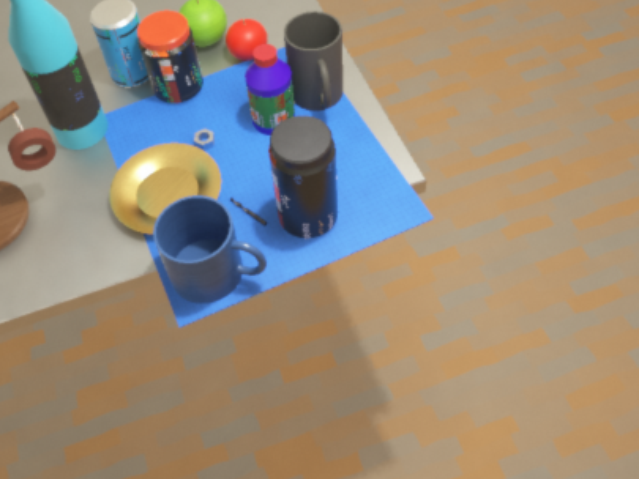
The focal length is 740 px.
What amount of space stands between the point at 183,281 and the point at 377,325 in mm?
962

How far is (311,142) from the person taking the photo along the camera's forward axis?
799 millimetres

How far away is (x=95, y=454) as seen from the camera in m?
1.597

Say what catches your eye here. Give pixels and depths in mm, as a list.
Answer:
- can (119,40): 986 mm
- mug (314,62): 946 mm
- jar (169,57): 963 mm

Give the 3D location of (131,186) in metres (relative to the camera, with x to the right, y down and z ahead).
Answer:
(-0.248, -0.069, 0.957)

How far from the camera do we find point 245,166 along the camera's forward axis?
0.978 m

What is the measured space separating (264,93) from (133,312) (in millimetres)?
990

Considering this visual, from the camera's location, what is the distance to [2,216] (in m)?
0.933

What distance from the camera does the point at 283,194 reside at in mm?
844

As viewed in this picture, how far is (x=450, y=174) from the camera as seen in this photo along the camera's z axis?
196.0 cm

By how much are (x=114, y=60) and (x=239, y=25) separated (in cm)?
18.7

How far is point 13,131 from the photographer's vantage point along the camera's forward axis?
1031 mm

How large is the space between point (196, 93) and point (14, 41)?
27.4 centimetres

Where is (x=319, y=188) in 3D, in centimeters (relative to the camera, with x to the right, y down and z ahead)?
(0.0, -5.7, 82.7)

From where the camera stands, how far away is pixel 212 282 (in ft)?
2.741
